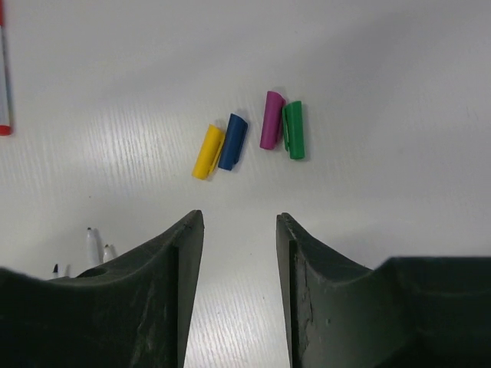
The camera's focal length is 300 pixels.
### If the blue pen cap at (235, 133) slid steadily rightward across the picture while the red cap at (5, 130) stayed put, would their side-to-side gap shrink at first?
No.

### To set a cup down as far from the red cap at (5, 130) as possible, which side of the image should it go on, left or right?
Right.

